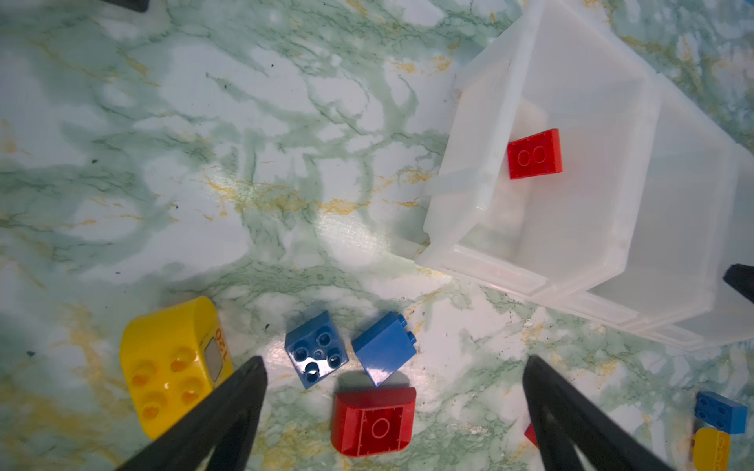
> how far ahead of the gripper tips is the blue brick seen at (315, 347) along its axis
6.1 cm
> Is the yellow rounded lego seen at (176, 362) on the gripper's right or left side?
left
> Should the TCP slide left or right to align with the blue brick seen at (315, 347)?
left
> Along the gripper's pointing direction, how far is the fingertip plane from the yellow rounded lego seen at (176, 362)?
2.9 cm
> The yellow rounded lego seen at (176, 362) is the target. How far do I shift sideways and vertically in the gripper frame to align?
left: 10.8 cm, down: 3.2 cm
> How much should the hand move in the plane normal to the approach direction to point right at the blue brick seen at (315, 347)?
left: 5.0 cm, down: 6.3 cm
